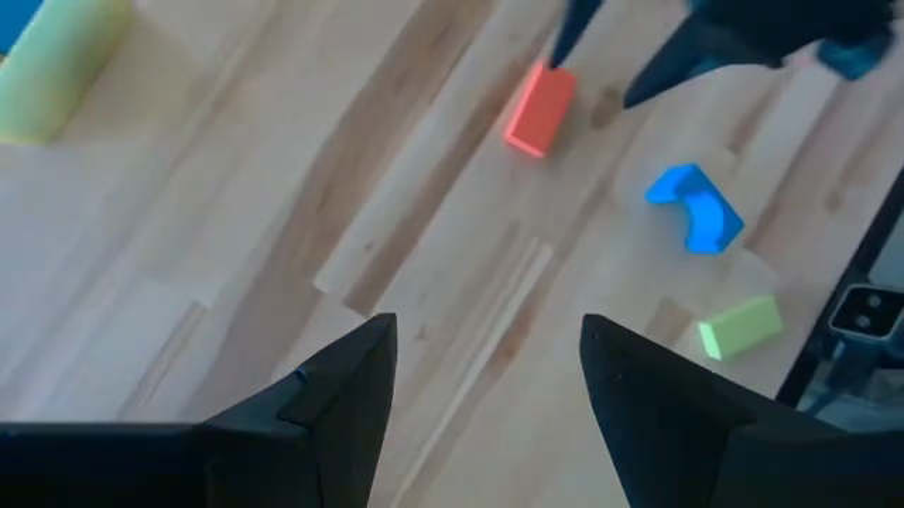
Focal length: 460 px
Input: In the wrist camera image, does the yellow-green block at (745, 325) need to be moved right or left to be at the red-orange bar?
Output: Left.
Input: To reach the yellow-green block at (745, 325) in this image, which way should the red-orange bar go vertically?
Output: Down.
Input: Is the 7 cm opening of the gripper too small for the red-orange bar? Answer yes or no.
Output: No.
